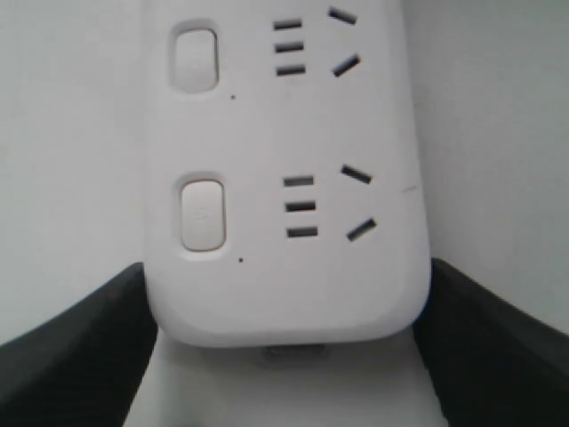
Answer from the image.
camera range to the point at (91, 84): 152 millimeters.
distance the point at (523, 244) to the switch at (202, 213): 93 millimeters.
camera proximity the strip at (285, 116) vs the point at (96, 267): The strip at (285, 116).
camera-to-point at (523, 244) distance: 129 millimeters.
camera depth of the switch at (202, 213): 105 millimeters.
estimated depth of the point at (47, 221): 147 millimeters.
